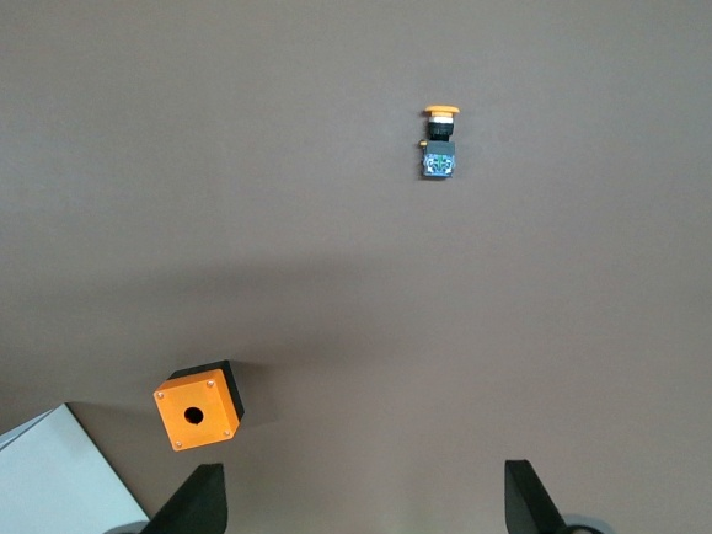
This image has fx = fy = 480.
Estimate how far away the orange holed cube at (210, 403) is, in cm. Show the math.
True span ≈ 8.9 cm
Opposite edges: (162, 415), (239, 396)
Span in the image = √((239 − 162)² + (415 − 396)²) = 79 px
Distance from the camera = focal length × true span ÷ span in the image = 480 × 8.9 ÷ 79 = 54.1 cm
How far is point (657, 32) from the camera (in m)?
0.548
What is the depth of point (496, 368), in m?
0.631
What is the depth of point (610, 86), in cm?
55.8
